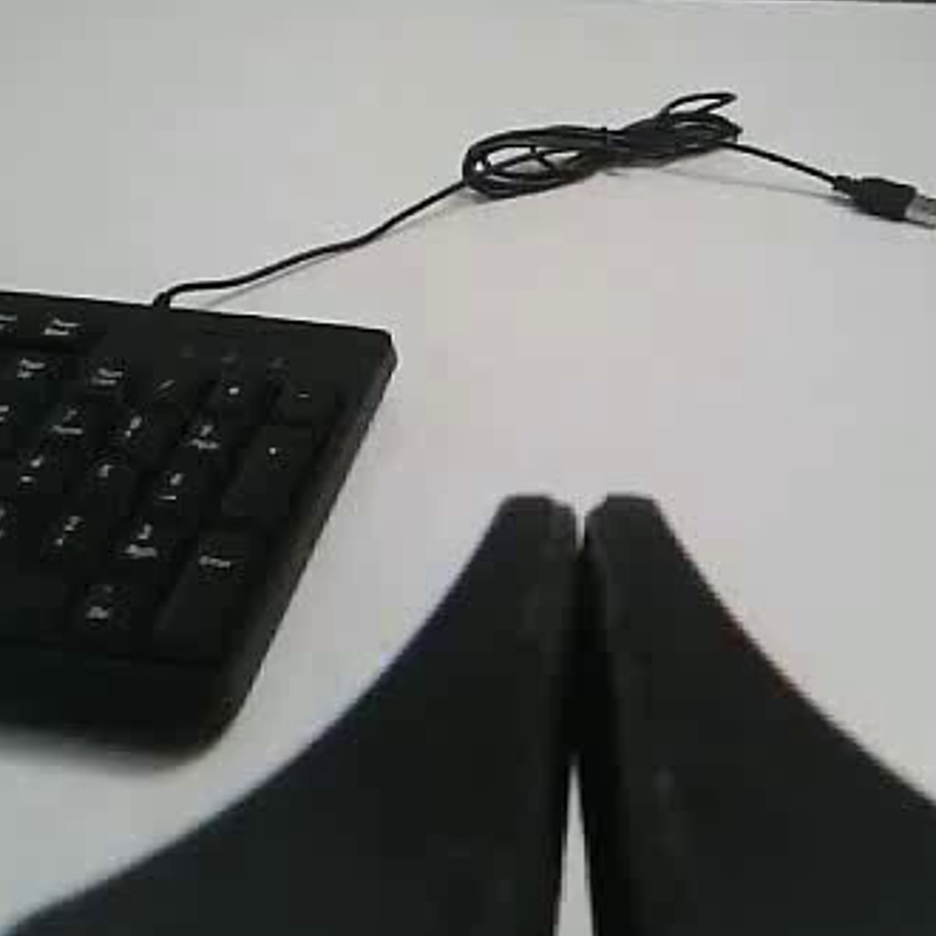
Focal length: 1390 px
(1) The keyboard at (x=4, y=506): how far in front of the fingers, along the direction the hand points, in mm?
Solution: Around 190 mm forward.
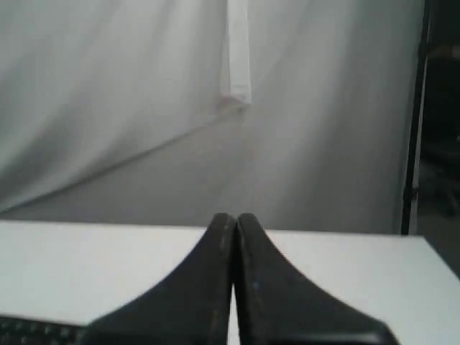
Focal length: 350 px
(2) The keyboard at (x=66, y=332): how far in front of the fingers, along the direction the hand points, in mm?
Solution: Around 205 mm forward.
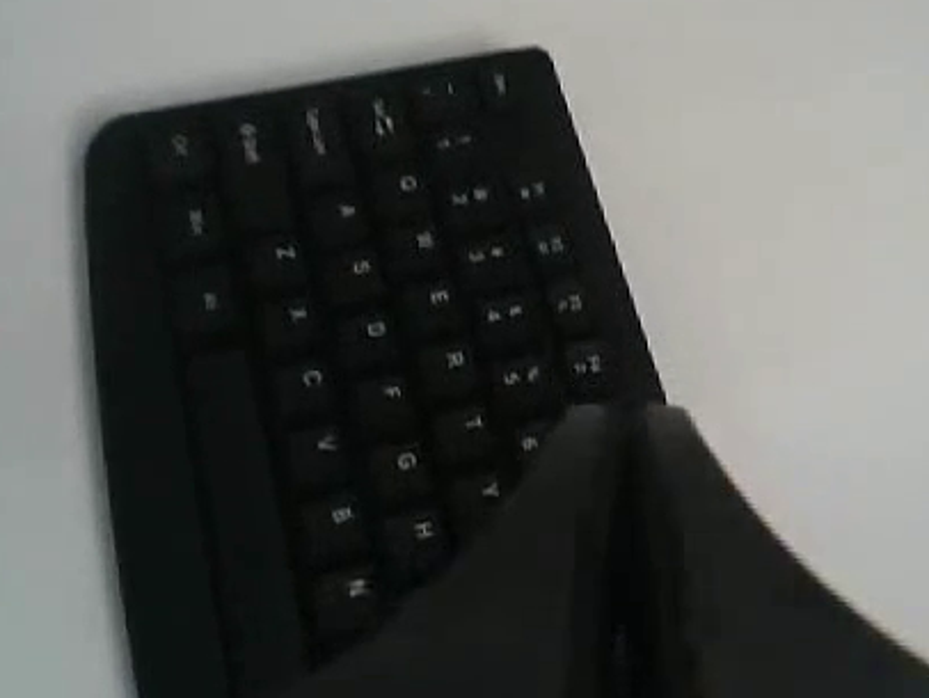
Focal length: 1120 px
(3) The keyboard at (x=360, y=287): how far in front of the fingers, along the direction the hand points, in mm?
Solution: Around 187 mm forward.
